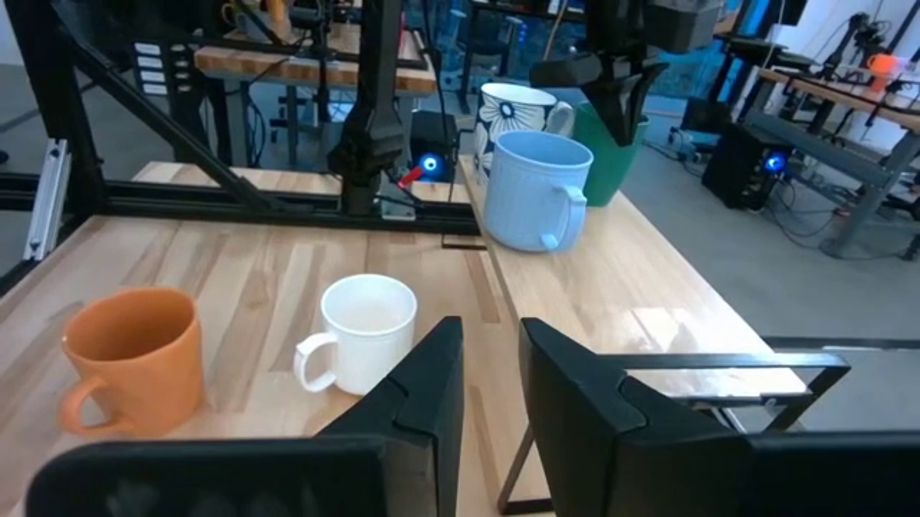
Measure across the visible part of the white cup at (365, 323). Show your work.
True size: about 11.1 cm
Edge pixels: (335, 383), (389, 277)
Apparent size = sqrt((389 - 335)^2 + (383 - 277)^2) = 119 px
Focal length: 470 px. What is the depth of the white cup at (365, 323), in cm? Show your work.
Depth = focal length * true size / apparent size = 470 * 11.1 / 119 = 43.8 cm
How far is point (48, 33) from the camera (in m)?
0.517
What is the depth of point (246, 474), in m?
0.035
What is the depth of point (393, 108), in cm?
63.5
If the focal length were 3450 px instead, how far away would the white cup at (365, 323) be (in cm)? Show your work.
Depth = focal length * true size / apparent size = 3450 * 11.1 / 119 = 321.8 cm
